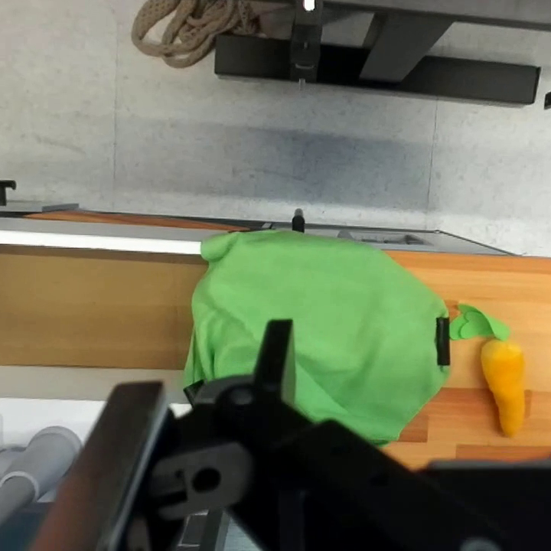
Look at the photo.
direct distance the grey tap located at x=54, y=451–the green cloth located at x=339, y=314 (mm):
305
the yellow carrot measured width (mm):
35
